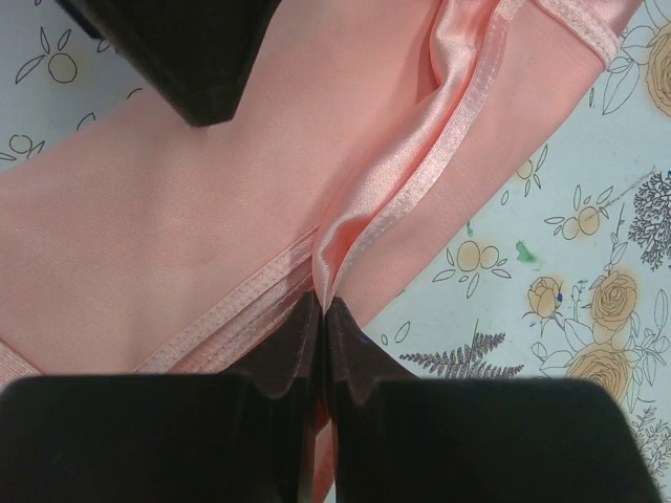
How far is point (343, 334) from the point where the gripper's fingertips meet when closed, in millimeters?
45

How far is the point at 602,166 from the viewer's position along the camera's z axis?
177 millimetres

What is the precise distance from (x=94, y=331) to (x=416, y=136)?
122mm

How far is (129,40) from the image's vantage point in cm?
6.5

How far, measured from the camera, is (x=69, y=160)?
0.412 ft

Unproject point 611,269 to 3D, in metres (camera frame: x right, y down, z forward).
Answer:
(0.131, 0.007, 0.188)

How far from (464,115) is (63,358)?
0.152 m

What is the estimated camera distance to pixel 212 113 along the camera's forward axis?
9.1cm

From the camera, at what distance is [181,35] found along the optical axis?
72mm

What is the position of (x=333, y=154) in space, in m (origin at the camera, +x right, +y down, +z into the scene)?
(0.002, -0.035, 0.142)

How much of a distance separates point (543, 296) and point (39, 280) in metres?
0.193

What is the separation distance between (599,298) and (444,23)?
0.141 meters

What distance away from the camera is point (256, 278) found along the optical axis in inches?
5.48

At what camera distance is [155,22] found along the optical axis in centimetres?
6.6

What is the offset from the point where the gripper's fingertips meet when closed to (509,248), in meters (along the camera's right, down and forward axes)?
(0.078, -0.021, 0.023)

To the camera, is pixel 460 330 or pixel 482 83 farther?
pixel 460 330

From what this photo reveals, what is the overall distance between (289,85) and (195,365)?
99 millimetres

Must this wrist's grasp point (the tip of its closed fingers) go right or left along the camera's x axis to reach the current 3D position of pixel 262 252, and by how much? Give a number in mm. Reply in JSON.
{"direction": "left", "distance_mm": 21}

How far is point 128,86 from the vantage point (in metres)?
0.129

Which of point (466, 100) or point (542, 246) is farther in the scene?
point (542, 246)

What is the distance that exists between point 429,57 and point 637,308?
15.7cm

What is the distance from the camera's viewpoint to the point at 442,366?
0.571ft

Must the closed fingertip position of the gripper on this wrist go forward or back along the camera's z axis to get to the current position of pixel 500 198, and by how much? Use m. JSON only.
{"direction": "forward", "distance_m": 0.018}

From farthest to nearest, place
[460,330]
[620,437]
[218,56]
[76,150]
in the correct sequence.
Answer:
[460,330] > [76,150] > [218,56] > [620,437]

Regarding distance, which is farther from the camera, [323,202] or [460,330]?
[460,330]

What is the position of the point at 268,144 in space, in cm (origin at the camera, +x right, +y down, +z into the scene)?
(-1.9, -3.7, 13.6)

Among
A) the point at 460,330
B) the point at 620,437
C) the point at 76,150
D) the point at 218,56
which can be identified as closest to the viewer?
the point at 620,437
